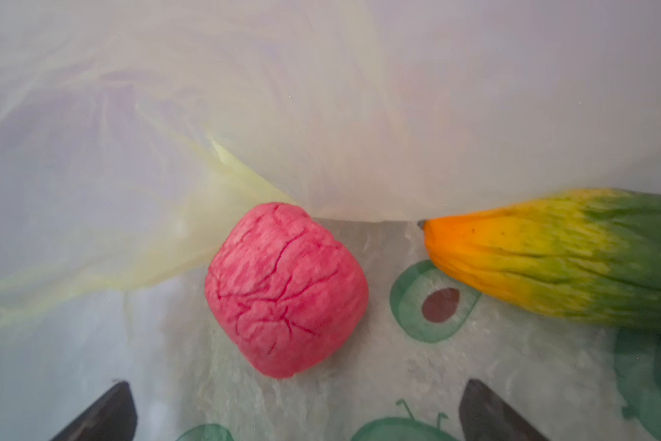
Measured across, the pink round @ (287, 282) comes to 59mm.
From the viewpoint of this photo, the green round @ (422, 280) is 166mm away.
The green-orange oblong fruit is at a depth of 112mm.
